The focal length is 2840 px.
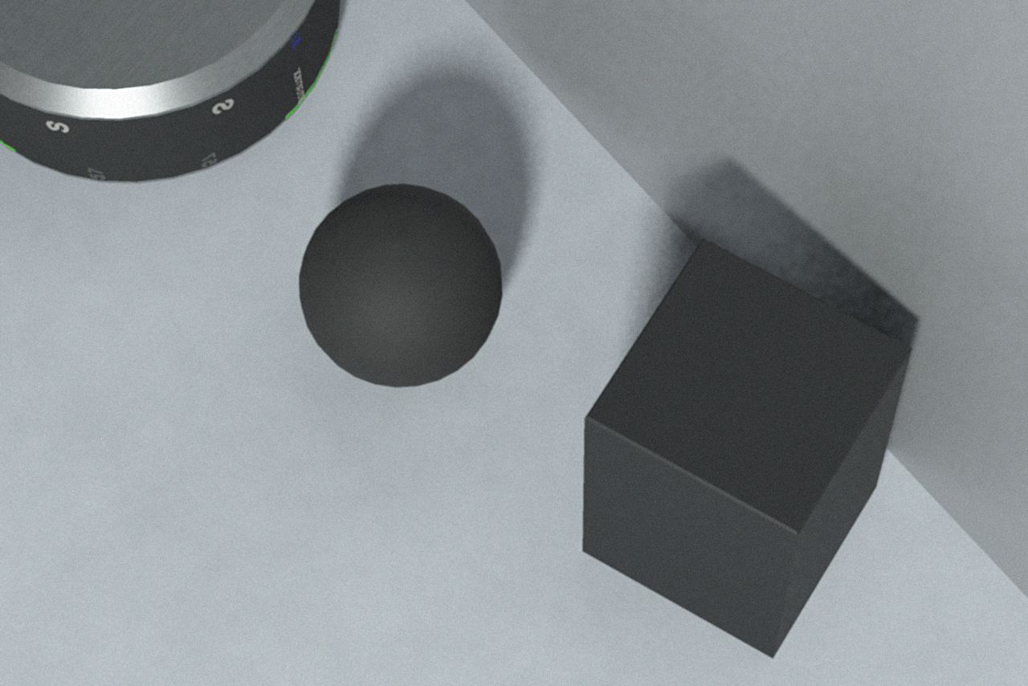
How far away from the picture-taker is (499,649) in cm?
54.3

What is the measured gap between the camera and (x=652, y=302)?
574mm

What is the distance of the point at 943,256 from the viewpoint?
483 millimetres

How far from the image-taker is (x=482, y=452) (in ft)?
1.839

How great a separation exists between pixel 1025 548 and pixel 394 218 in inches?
5.27

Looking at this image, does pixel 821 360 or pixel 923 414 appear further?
pixel 923 414

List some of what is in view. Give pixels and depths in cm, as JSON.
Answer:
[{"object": "block", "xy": [738, 445], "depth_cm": 49.0}]

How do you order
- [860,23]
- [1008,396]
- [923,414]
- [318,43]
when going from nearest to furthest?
[860,23]
[1008,396]
[923,414]
[318,43]

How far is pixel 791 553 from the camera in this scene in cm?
49.1

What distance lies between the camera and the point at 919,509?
0.554 m

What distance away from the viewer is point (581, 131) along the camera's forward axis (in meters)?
0.592

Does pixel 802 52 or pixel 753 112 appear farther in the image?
pixel 753 112

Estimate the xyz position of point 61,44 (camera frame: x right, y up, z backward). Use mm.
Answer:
(-90, 59, -562)

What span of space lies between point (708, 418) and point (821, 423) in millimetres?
20

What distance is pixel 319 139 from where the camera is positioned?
592 mm

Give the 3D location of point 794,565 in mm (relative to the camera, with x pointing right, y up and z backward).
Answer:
(49, -39, -499)

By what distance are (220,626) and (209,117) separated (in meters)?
0.102

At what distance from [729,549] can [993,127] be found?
4.09 inches
